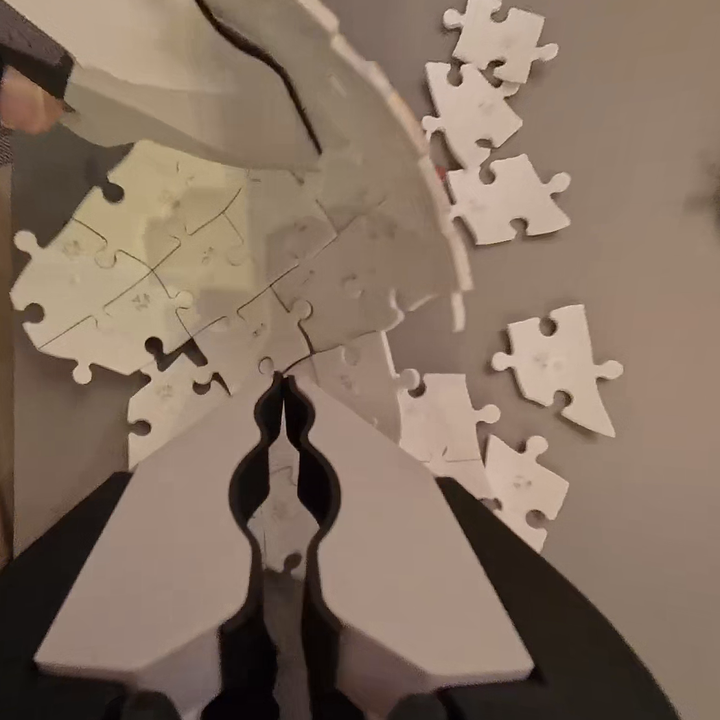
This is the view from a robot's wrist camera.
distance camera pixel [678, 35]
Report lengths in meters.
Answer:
Measured from the camera, pixel [678, 35] is 0.204 meters away.
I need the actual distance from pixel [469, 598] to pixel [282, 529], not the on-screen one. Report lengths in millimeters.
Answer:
A straight line from pixel [469, 598] to pixel [282, 529] would be 92 millimeters long.
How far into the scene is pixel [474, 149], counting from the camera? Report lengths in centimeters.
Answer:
In this image, the depth of pixel [474, 149] is roughly 18.7 centimeters.
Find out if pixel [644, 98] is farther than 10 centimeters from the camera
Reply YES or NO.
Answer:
YES.
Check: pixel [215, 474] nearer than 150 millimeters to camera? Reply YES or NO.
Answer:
YES.
